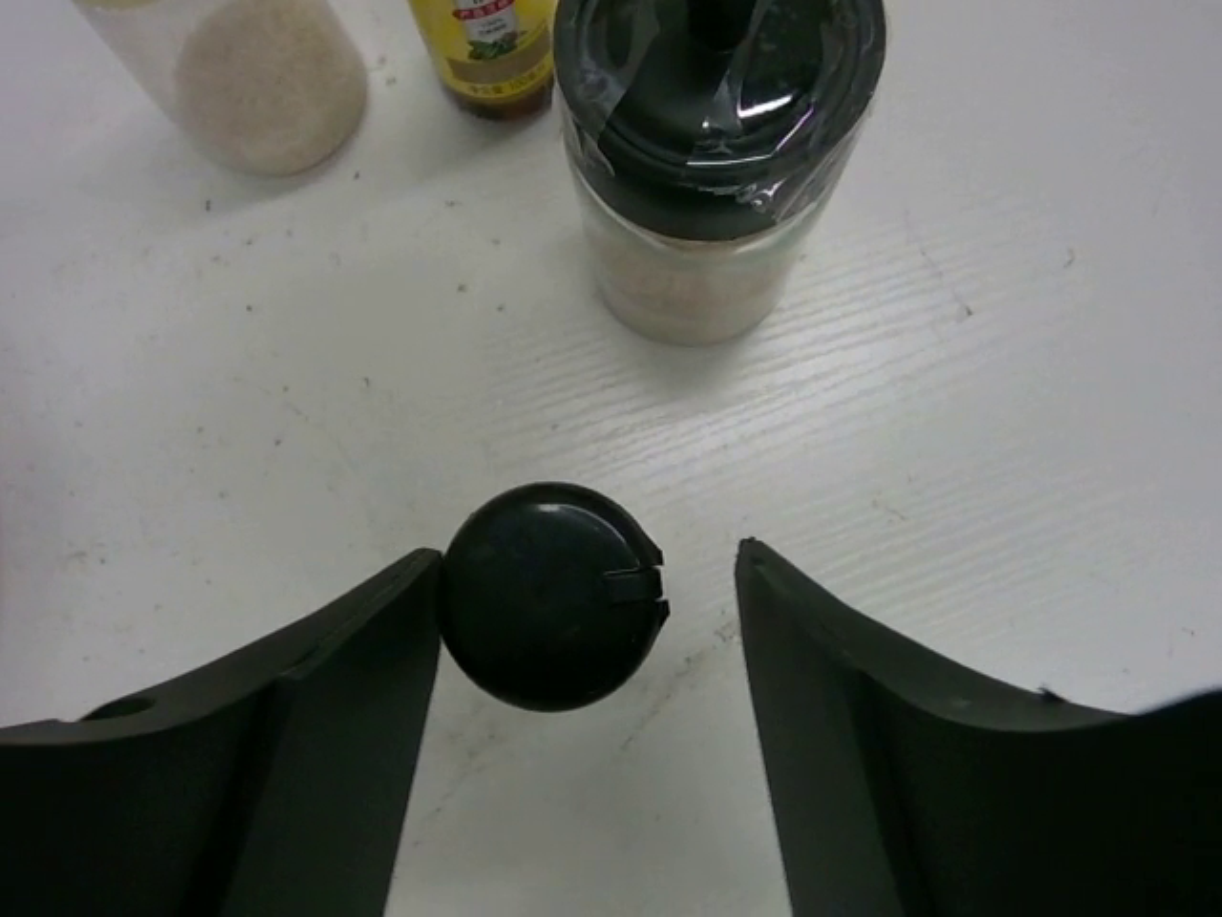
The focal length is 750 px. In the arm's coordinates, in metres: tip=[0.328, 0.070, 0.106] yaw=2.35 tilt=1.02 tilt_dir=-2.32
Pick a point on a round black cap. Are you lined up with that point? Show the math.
Round black cap: at (556, 597)
Spot straight below the gripper: (589, 562)
Gap right in the image ≈ -0.003 m
Gap up in the image ≈ -0.006 m
Image right, in the arm's axes = (cos(yaw), sin(yaw)) = (cos(2.35), sin(2.35)) = (-0.703, 0.711)
Image up, in the arm's axes = (-sin(yaw), cos(yaw)) = (-0.711, -0.703)
Move = gap right * image right + gap up * image up = -0.003 * (-0.703, 0.711) + (-0.006) * (-0.711, -0.703) = (0.006, 0.002) m
Goal = tip + move = (0.328, 0.070) + (0.006, 0.002) = (0.334, 0.072) m
Length of the move = sqrt(0.006^2 + 0.002^2) = 0.006 m
Lined up (within 0.02 m)? 0.006 < 0.02, so yes
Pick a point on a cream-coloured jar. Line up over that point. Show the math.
Cream-coloured jar: at (241, 67)
Spot straight below the gripper: (589, 562)
Gap right in the image ≈ -0.101 m
Gap up in the image ≈ 0.139 m
Image right, in the arm's axes = (cos(yaw), sin(yaw)) = (cos(2.35), sin(2.35)) = (-0.703, 0.711)
Image up, in the arm's axes = (-sin(yaw), cos(yaw)) = (-0.711, -0.703)
Move = gap right * image right + gap up * image up = -0.101 * (-0.703, 0.711) + 0.139 * (-0.711, -0.703) = (-0.028, -0.170) m
Goal = tip + move = (0.328, 0.070) + (-0.028, -0.170) = (0.300, -0.100) m
Length of the move = sqrt((-0.028)^2 + (-0.170)^2) = 0.172 m
Lined up before the move (within 0.02 m)? 0.172 >= 0.02, so no
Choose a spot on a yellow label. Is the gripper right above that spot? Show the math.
Yellow label: at (484, 48)
Spot straight below the gripper: (589, 562)
Gap right in the image ≈ -0.034 m
Gap up in the image ≈ 0.148 m
Image right, in the arm's axes = (cos(yaw), sin(yaw)) = (cos(2.35), sin(2.35)) = (-0.703, 0.711)
Image up, in the arm's axes = (-sin(yaw), cos(yaw)) = (-0.711, -0.703)
Move = gap right * image right + gap up * image up = -0.034 * (-0.703, 0.711) + 0.148 * (-0.711, -0.703) = (-0.081, -0.128) m
Goal = tip + move = (0.328, 0.070) + (-0.081, -0.128) = (0.247, -0.058) m
Length of the move = sqrt((-0.081)^2 + (-0.128)^2) = 0.151 m
Lined up (within 0.02 m)? 0.151 >= 0.02, so no
